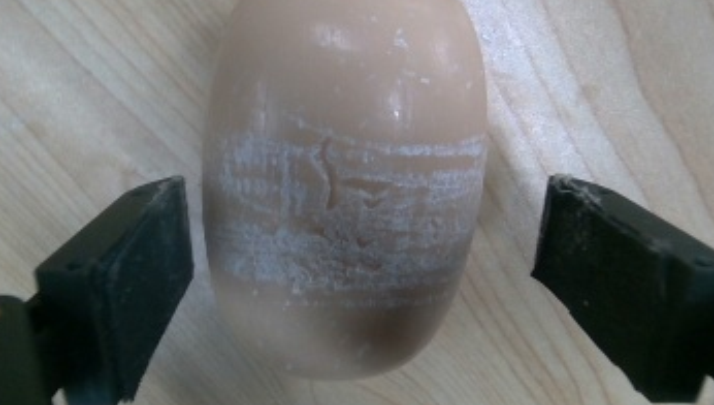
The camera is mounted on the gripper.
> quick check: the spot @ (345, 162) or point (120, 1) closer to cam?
spot @ (345, 162)
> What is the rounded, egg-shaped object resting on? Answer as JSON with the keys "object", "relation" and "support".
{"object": "egg-shaped object", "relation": "on", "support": "wood-grain surface"}
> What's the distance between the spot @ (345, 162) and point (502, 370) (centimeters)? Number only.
8.9
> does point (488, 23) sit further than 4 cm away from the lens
Yes
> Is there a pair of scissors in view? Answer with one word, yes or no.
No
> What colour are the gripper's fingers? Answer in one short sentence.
The gripper's fingers are black.
